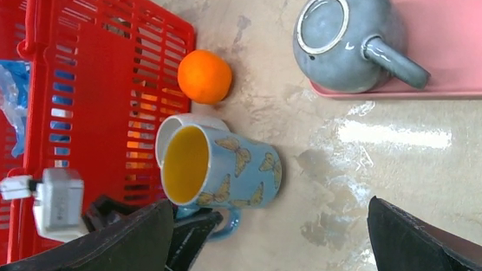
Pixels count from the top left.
From the tips of the fingers, how far forward along the approach axis is the orange?
[a] 30.3 cm
[b] 18.8 cm
[a]
Can you tell how far the blue-grey mug at (214, 168) is from the camera?
[a] 20.6 cm
[b] 53.1 cm
[c] 85.1 cm
[d] 33.1 cm
[d]
What's the range from the camera to the pink tray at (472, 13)?
[a] 168.8 cm
[b] 28.7 cm
[c] 51.8 cm
[d] 93.5 cm
[b]
